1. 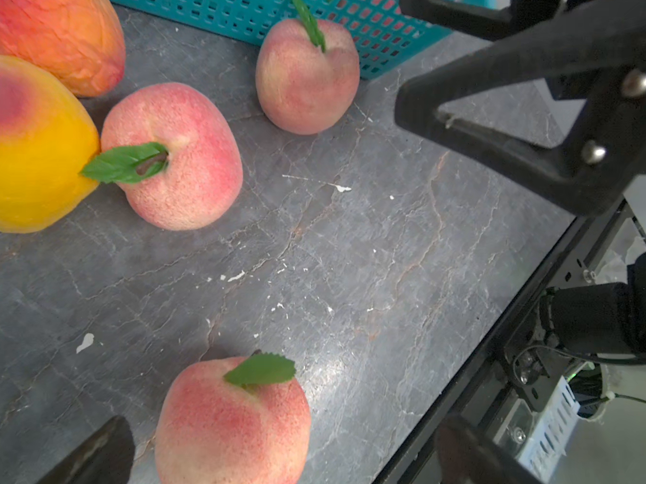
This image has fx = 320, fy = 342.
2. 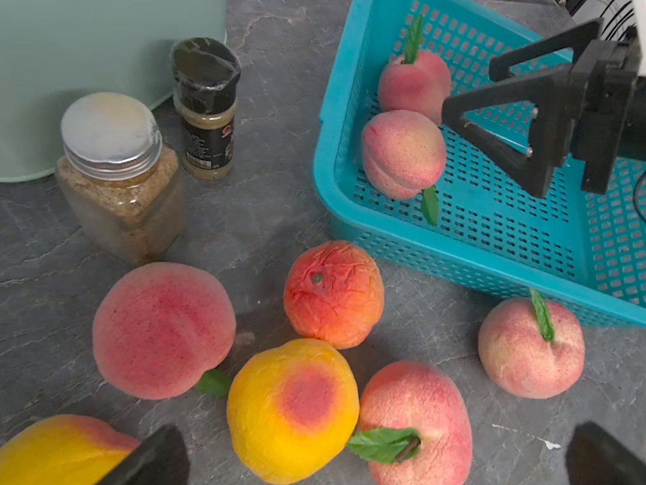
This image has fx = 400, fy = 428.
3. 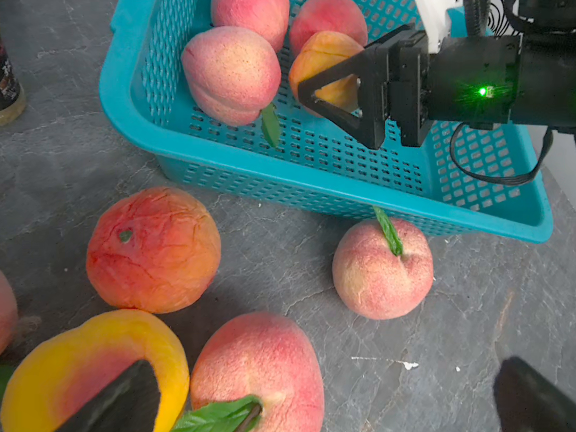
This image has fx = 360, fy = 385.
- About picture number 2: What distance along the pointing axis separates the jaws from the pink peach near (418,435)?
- 0.100m
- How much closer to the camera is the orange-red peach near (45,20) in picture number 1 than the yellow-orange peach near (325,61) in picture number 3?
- 0.123m
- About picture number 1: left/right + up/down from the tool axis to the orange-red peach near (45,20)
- 0.120m to the left, 0.110m up
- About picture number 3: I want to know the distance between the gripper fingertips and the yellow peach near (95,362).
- 0.126m
